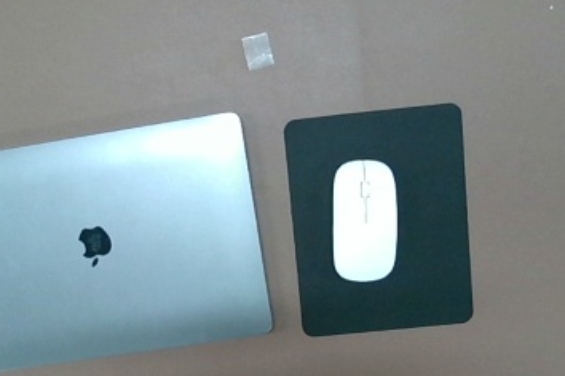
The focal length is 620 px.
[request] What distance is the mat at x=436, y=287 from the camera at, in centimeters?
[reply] Approximately 58.6 centimeters
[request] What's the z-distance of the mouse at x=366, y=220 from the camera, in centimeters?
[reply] Approximately 58.0 centimeters
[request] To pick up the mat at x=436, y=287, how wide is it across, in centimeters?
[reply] Approximately 16.2 centimeters
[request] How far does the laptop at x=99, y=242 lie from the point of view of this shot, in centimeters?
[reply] Approximately 58.2 centimeters
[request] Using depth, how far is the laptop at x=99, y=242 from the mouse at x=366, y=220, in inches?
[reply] Approximately 9.9 inches
